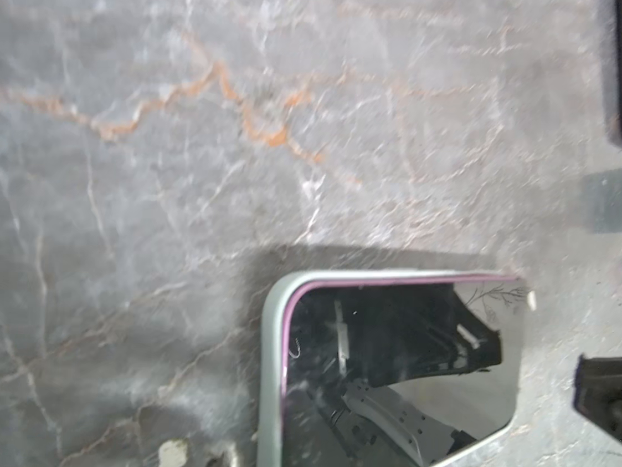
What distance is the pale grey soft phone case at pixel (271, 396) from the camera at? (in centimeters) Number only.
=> 10.1
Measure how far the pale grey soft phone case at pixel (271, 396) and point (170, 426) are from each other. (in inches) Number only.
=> 1.1
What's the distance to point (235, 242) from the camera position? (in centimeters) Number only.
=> 11.1
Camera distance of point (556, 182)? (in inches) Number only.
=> 10.4
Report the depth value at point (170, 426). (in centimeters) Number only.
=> 9.4
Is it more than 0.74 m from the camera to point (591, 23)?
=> no
